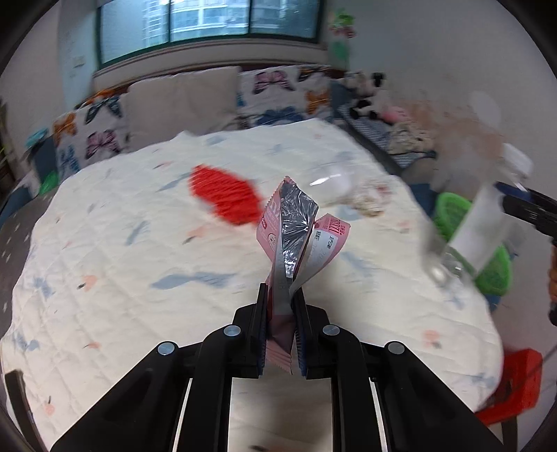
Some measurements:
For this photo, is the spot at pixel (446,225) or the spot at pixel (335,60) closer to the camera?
spot at pixel (446,225)
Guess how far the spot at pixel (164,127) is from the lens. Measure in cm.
83.6
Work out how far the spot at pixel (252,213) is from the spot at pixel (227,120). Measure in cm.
91.2
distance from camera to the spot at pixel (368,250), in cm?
26.5
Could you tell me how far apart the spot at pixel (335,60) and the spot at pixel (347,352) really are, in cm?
200.7
